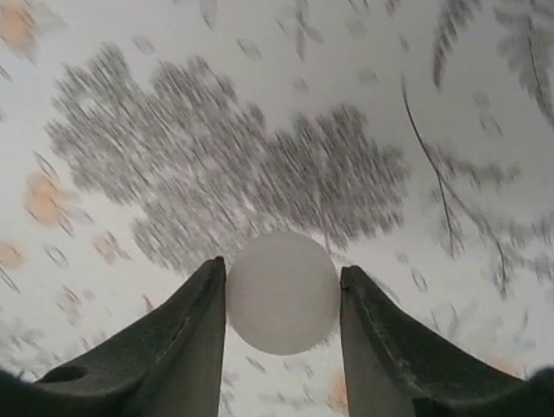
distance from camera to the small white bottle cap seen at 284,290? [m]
0.144
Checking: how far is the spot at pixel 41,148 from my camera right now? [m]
0.185
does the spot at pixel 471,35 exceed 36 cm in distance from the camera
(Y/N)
N
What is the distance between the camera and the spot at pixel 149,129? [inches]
7.1
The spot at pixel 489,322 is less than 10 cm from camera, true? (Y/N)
N
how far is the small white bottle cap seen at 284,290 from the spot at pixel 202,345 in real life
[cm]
4.3
